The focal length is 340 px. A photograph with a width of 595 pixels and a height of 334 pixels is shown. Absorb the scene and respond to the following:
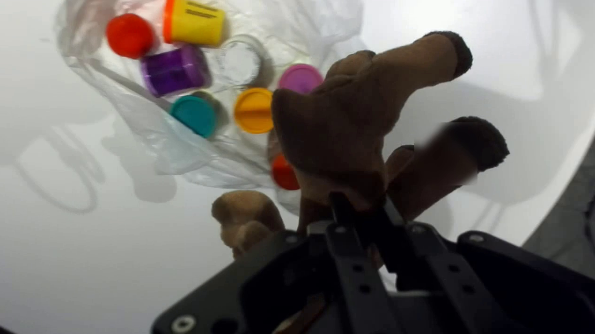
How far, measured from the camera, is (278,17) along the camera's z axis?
0.36 m

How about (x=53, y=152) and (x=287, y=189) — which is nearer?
(x=287, y=189)

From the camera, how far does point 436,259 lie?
102 millimetres

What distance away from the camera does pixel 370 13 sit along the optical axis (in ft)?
1.27

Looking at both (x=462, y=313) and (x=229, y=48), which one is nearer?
(x=462, y=313)

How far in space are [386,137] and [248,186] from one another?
7.57 inches

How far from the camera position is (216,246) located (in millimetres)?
514

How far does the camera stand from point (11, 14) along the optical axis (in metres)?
0.37

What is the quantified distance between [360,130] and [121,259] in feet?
1.63

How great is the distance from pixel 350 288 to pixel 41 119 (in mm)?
471

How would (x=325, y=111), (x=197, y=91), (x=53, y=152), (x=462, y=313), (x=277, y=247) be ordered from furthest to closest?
(x=53, y=152) → (x=197, y=91) → (x=325, y=111) → (x=277, y=247) → (x=462, y=313)

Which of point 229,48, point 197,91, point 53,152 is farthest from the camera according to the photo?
point 53,152

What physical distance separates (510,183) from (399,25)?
263 mm

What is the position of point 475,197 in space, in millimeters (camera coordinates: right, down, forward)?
(248, 43, 478)

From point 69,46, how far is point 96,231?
0.894 feet

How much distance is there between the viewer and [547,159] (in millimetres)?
451

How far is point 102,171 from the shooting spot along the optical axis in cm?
45.3

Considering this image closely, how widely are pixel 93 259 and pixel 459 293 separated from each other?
557 mm

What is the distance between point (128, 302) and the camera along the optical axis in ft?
1.80

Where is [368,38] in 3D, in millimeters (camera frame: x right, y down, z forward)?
(82, -150, 400)

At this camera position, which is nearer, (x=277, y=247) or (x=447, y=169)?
(x=277, y=247)

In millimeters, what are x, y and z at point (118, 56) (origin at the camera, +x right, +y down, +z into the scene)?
(-196, -121, 378)

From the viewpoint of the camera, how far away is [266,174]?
1.338ft
